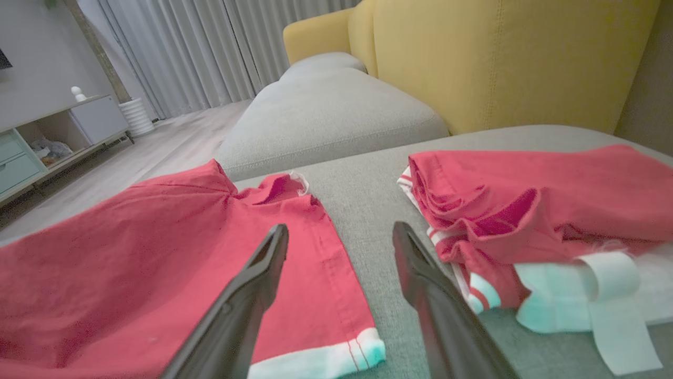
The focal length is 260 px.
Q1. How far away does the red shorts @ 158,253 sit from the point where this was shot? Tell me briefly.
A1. 191 millimetres or so.

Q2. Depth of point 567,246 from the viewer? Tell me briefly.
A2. Close to 130 millimetres.

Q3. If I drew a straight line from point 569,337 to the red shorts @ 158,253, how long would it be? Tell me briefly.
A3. I get 260 millimetres.

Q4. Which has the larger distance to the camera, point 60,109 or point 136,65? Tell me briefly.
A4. Point 136,65, it's more distant.

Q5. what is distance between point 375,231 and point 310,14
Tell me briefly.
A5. I'd say 3571 millimetres.

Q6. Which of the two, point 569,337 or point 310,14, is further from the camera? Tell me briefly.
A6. That's point 310,14.

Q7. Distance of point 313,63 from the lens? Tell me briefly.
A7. I'd estimate 1893 millimetres.

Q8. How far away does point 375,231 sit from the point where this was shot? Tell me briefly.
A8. I'd estimate 208 millimetres.

